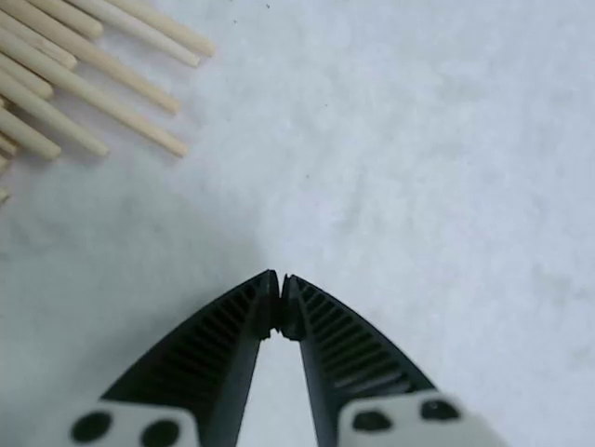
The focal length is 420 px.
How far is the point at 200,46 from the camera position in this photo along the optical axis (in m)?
0.137

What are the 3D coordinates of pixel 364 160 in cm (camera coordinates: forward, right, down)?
(15.0, 2.1, -2.3)

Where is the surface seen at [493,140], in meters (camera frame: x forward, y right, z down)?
(0.162, 0.072, -0.032)

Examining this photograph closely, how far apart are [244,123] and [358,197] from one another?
0.154 ft

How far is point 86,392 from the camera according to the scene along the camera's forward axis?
0.411 feet

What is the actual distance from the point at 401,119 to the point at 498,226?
5.5cm

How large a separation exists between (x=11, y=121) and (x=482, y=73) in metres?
0.162

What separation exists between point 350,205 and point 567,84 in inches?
4.22

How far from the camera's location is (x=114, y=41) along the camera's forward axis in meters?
0.133

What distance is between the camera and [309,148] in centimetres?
14.6

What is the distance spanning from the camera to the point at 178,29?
0.135 metres

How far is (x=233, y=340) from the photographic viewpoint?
0.099 metres

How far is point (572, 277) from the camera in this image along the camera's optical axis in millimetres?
166

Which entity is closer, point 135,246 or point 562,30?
point 135,246

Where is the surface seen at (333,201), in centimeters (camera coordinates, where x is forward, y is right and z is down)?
(14.6, 0.9, -0.8)

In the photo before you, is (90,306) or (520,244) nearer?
(90,306)

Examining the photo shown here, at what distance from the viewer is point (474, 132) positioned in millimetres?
160

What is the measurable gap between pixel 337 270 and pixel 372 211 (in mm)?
25

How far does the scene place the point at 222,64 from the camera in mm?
141

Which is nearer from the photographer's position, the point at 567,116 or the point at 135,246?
the point at 135,246

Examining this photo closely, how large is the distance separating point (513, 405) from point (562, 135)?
0.107m
